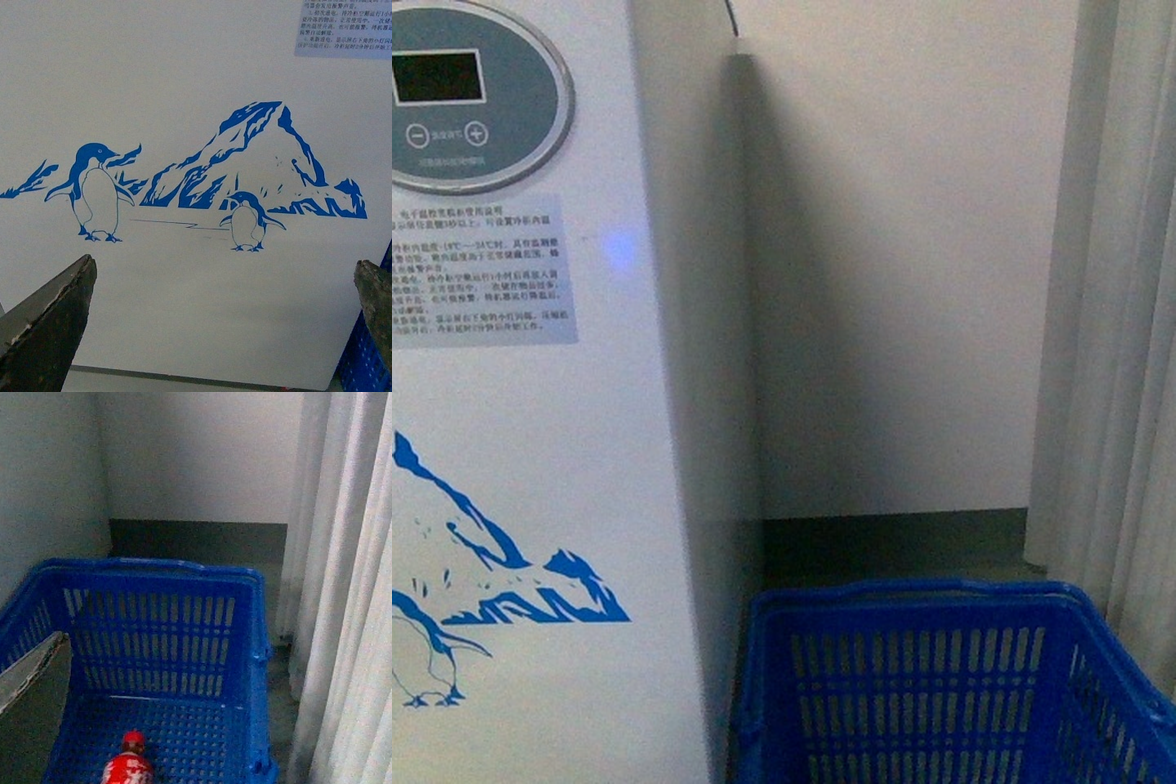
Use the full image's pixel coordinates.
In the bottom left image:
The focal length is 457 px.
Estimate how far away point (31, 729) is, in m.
0.081
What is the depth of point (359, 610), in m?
0.468
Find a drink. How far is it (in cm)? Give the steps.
Location: (126, 781)
Opposite edges: (103, 771), (152, 777)
Apparent span = sqrt((152 - 103)**2 + (777 - 771)**2) = 49 px
Physical span ~ 6.4 cm
Distance = focal length * physical span / apparent span = 457 * 6.4 / 49 = 59.7 cm
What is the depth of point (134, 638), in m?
0.696
